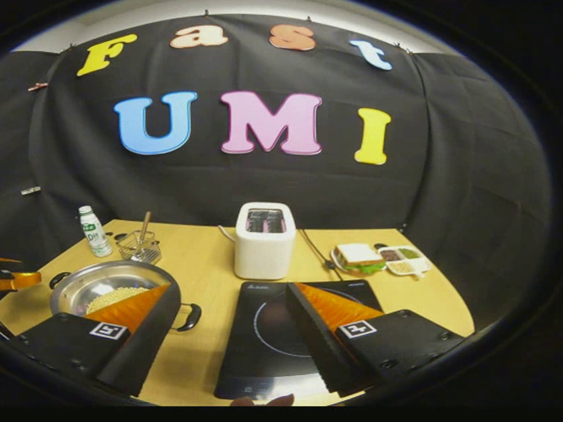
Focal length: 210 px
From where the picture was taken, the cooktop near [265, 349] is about 226 millimetres away.
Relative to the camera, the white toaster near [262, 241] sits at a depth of 379 millimetres.
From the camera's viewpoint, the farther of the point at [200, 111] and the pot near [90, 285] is the point at [200, 111].
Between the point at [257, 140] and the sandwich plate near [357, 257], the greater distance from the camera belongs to the point at [257, 140].
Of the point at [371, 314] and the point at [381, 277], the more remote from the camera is the point at [381, 277].
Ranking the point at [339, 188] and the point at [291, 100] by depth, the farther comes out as the point at [339, 188].
